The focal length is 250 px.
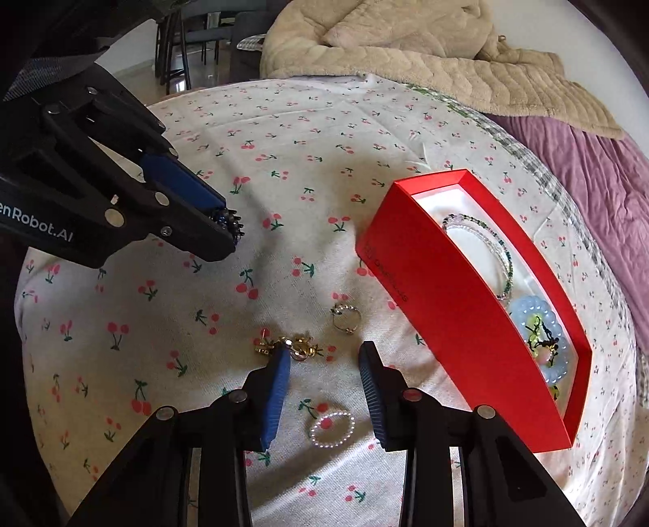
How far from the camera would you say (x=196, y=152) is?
175mm

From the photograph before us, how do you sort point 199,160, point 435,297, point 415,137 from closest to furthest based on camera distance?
1. point 435,297
2. point 199,160
3. point 415,137

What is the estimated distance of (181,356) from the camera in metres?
0.10

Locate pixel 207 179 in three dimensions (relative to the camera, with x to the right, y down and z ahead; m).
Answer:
(-0.087, -0.077, 0.158)

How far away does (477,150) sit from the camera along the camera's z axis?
0.906ft

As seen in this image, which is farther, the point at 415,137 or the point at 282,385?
the point at 415,137

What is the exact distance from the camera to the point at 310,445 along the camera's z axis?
0.318 feet

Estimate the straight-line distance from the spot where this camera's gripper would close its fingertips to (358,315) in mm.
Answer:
27

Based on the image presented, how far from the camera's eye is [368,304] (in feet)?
0.46

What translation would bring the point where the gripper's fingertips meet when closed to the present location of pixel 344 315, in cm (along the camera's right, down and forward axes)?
(0.9, -2.0, 0.5)

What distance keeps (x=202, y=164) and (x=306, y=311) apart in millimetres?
145

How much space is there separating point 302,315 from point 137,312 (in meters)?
0.09

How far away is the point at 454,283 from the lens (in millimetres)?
104

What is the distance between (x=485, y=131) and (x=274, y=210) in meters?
0.37

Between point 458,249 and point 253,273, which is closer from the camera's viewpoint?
point 458,249

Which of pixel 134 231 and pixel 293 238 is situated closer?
pixel 134 231

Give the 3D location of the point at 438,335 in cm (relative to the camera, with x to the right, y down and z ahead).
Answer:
(6.1, 2.7, 12.5)

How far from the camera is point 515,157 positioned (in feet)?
0.86

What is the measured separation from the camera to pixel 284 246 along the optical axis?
0.463 ft

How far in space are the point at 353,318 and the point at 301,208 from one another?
7.8cm

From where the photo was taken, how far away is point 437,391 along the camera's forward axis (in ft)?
0.40

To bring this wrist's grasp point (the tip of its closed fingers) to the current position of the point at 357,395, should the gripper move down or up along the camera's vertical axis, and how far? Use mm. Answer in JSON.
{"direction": "down", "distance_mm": 18}

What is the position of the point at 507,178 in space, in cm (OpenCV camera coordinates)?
(25.8, -15.1, 26.1)

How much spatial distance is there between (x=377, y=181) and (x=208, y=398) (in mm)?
188

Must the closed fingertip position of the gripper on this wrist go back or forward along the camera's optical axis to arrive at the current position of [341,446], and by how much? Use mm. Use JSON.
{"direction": "back", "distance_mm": 30}

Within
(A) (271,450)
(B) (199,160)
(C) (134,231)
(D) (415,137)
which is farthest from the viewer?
(D) (415,137)
